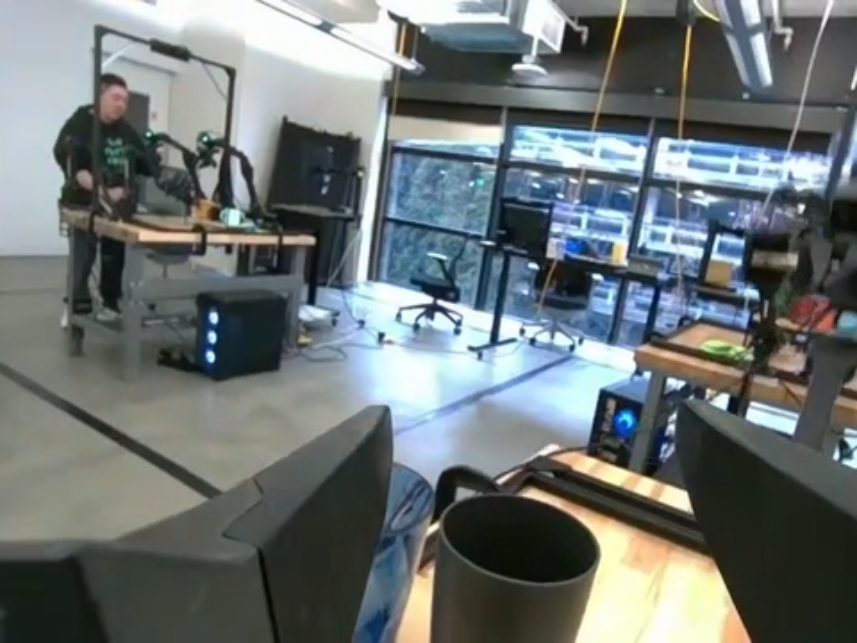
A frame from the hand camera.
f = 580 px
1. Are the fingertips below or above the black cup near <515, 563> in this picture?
Above
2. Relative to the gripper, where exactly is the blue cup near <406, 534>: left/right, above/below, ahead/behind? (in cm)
4.8 to the left, then 14.7 down, then 14.7 forward
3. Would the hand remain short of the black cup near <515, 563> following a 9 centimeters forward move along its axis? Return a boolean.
True
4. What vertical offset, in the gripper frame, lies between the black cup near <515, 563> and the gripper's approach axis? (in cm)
16.9 down
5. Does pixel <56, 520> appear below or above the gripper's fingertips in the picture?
Below
